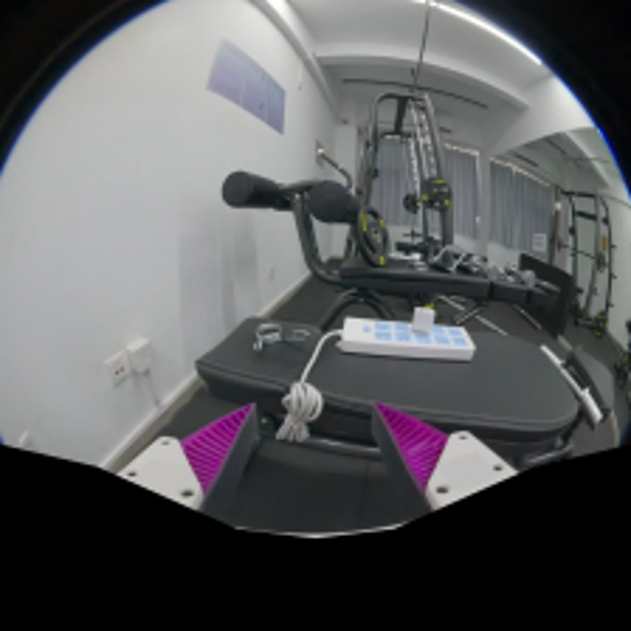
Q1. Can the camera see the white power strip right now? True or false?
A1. true

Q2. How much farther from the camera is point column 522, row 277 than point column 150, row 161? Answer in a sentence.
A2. The depth gap between point column 150, row 161 and the farther point column 522, row 277 is 26.2 centimetres.

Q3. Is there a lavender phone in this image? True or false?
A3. false

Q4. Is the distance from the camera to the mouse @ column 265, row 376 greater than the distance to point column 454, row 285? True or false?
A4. I can't answer that: there isn't a mouse in the photo.

